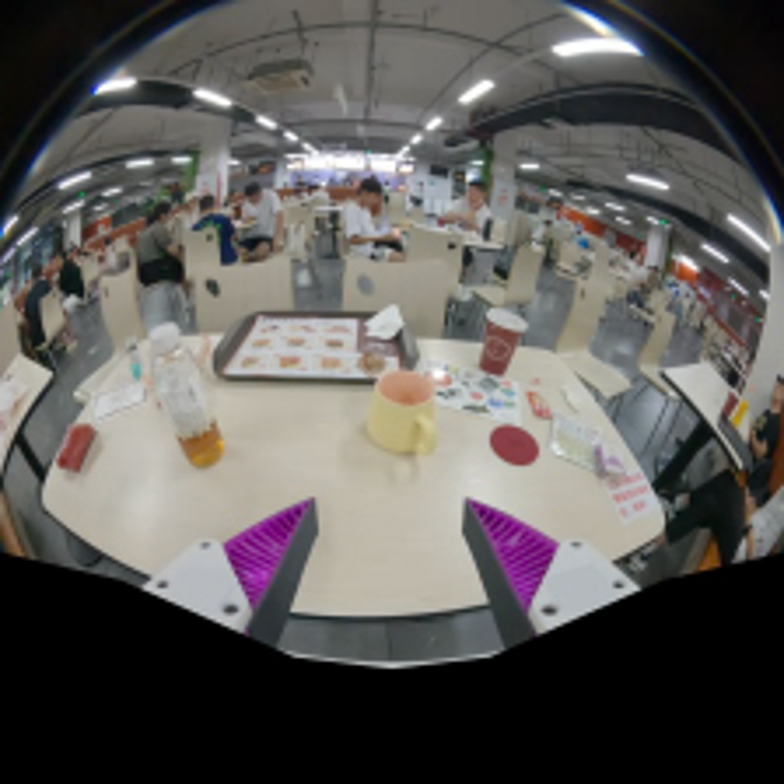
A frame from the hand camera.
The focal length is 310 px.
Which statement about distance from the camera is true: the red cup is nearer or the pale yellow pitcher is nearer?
The pale yellow pitcher is nearer
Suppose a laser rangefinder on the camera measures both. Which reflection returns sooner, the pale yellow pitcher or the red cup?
The pale yellow pitcher
